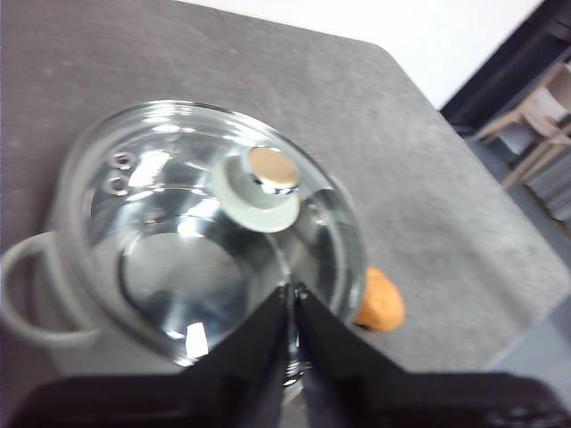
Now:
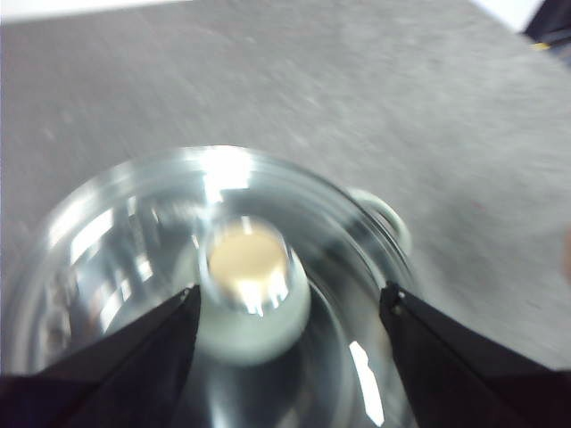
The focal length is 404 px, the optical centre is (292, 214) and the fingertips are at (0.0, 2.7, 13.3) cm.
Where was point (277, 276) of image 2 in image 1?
[288, 182]
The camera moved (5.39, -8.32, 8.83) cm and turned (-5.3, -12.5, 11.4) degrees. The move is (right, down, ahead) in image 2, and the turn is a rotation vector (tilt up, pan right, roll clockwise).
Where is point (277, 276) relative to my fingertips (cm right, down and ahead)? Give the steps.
Same point in image 1: (288, 182)
Lens distortion: small
Without the rotation = (288, 182) rotated by (5.3, 12.5, -11.4) degrees = (367, 136)
Parallax in y = 136 − 276 = -140 px
Pixels from centre = 136 − 214 = -78 px
Depth = (focal length × move down − pixels from centre × move ahead) ÷ parallax = (404 × (-8.32) − (-78) × 8.83) ÷ (-140) = (-3361.28 − (-688.74)) ÷ (-140) = -2672.54 ÷ (-140) = 19.1 cm
Right of the camera = (x − centre x) × depth ÷ focal length = (277 − 292) × 19.1 ÷ 404 = -0.7 cm
Down from the camera = (y − centre y) × depth ÷ focal length = (276 − 214) × 19.1 ÷ 404 = 2.9 cm
From the fingertips = (right, down, depth) − fingertips = (-0.7, 2.9, 19.1) − (0.0, 2.7, 13.3) = (-0.7, 0.2, 5.8) cm
If I closed now, would that point be between the fingertips? no
